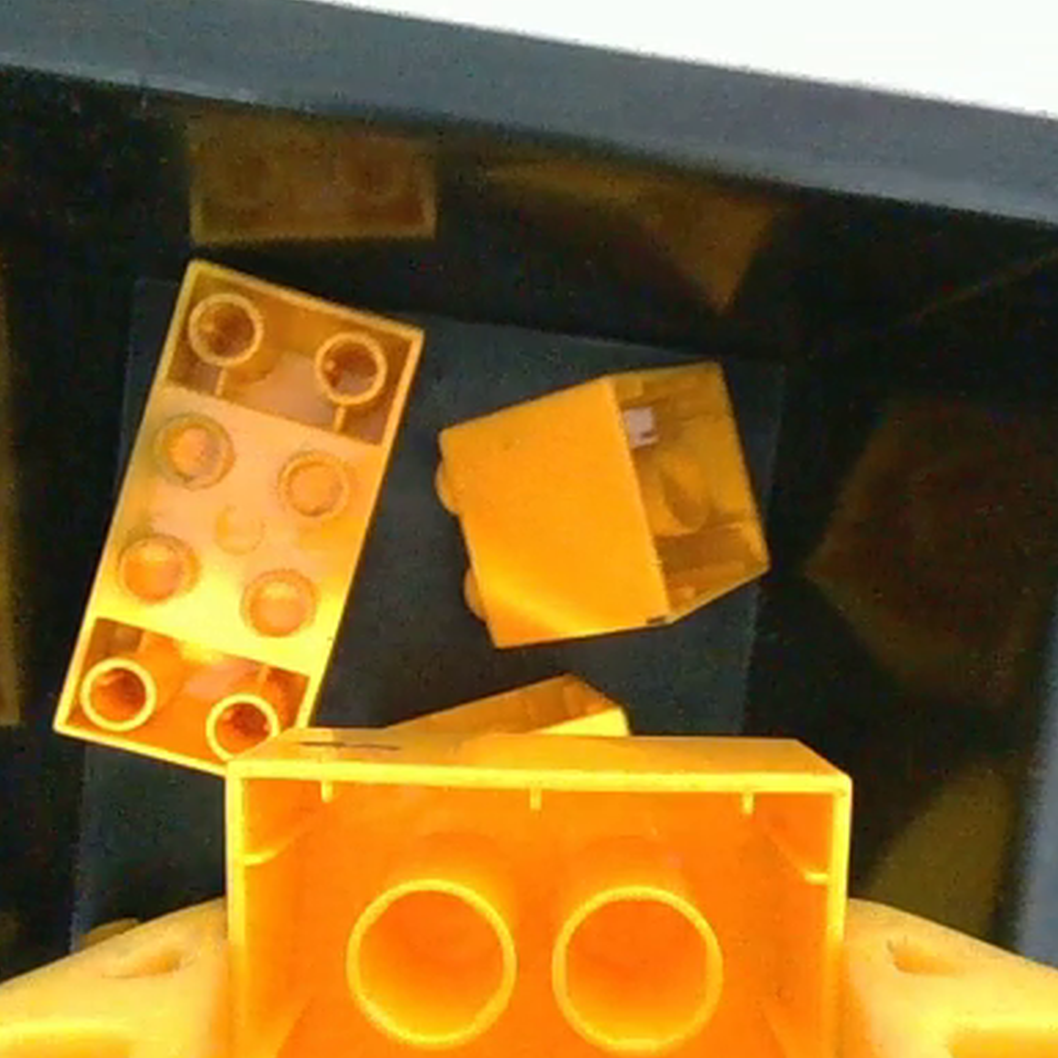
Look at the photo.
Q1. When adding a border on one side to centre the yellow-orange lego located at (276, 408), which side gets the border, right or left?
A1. left

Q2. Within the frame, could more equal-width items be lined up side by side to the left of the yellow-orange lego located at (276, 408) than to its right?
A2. no

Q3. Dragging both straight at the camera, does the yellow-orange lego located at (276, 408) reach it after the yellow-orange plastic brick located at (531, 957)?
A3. yes

